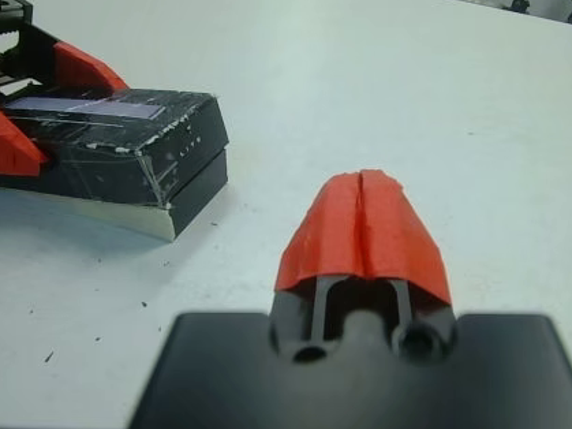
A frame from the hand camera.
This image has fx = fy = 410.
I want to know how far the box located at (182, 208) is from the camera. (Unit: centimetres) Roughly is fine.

18 cm

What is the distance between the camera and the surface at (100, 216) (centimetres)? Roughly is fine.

19 cm

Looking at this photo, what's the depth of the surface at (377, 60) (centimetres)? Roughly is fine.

36 cm

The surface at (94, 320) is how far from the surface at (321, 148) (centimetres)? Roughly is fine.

15 cm

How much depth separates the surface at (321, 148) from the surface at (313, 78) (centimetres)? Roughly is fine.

8 cm

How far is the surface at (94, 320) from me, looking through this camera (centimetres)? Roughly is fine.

15 cm

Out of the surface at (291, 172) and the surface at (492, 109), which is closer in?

the surface at (291, 172)

